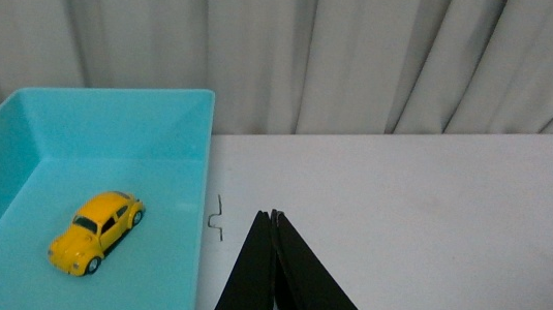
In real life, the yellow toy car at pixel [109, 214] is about 0.096 meters long.
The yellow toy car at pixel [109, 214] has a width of 0.047 meters.
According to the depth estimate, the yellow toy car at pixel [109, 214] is 0.400 meters from the camera.
